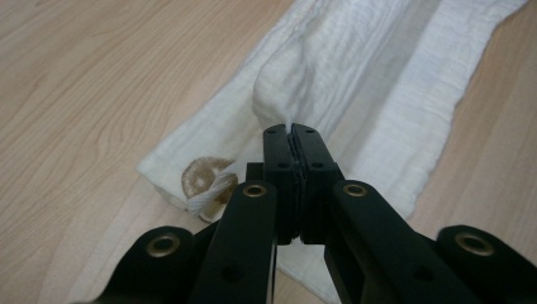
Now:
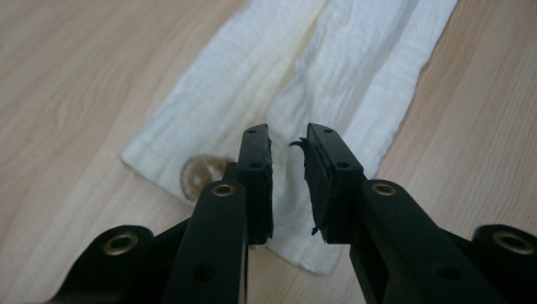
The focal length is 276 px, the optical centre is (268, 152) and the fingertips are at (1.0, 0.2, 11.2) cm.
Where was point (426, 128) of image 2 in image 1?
[464, 167]
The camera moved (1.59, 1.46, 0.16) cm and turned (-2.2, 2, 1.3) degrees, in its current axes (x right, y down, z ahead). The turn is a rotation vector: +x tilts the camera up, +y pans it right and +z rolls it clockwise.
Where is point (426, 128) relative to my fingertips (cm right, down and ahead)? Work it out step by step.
Same point in image 1: (464, 167)
Lens distortion: small
Corrected for the turn = (464, 167) rotated by (2.2, -2, -1.3) degrees = (450, 152)
Disparity in x = 450 − 426 = 24 px
Pixels from centre = 450 − 268 = 182 px
Depth = (focal length × move right − pixels from centre × move ahead) ÷ disparity = (276 × 1.59 − 182 × 0.16) ÷ 24 = (438.84 − 29.12) ÷ 24 = 409.72 ÷ 24 = 17.1 cm
Right of the camera = (x − centre x) × depth ÷ focal length = (426 − 268) × 17.1 ÷ 276 = 9.8 cm
Down from the camera = (y − centre y) × depth ÷ focal length = (128 − 152) × 17.1 ÷ 276 = -1.5 cm
Offset = (right, down, depth) − fingertips = (9.8, -1.5, 17.1) − (1.0, 0.2, 11.2) = (8.8, -1.7, 5.9) cm
Between the fingers? no
